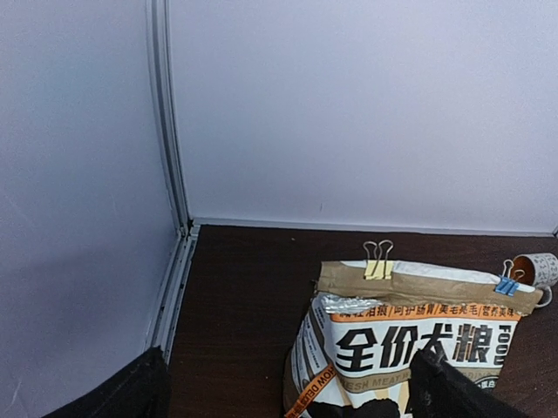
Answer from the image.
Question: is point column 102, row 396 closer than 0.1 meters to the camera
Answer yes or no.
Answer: yes

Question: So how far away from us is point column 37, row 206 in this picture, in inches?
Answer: 8.0 inches

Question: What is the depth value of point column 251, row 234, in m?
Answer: 0.619 meters

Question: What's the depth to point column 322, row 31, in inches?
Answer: 16.4 inches

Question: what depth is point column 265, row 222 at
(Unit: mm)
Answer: 654 millimeters

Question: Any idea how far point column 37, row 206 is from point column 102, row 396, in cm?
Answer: 23.8 centimeters

